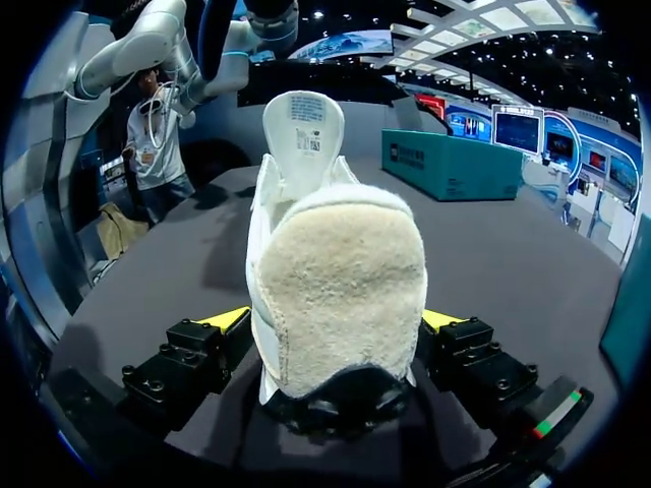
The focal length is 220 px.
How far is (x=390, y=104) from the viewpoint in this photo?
2330 mm

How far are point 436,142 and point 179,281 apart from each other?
19.69 inches

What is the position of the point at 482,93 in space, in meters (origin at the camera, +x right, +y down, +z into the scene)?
(4.713, -4.352, 4.294)

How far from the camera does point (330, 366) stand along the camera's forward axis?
4.7cm

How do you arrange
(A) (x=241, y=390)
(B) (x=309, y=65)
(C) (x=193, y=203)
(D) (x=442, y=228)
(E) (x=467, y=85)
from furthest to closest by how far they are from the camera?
(E) (x=467, y=85) > (B) (x=309, y=65) > (C) (x=193, y=203) > (D) (x=442, y=228) > (A) (x=241, y=390)

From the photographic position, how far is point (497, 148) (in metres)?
0.359

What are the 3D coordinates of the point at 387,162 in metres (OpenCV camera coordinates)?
(0.189, -0.238, 0.668)

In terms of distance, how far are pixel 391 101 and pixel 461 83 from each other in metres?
4.457

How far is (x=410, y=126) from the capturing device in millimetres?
778

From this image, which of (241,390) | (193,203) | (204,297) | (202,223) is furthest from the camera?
(193,203)

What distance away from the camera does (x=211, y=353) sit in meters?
0.062

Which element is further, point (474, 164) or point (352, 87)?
point (352, 87)

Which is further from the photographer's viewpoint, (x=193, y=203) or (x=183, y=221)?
(x=193, y=203)

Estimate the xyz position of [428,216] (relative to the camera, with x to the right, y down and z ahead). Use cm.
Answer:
(17.0, -3.1, 34.3)

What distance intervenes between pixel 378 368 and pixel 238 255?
23.8 cm

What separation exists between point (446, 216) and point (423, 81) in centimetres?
607.6

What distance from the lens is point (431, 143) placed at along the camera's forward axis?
1.315ft

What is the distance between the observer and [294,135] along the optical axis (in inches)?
6.21

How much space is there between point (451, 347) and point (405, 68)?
6.295 m

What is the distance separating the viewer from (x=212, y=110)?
6.527ft

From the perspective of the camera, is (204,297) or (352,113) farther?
(352,113)

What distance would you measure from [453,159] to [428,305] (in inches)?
13.15

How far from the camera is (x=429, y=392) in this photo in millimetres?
97
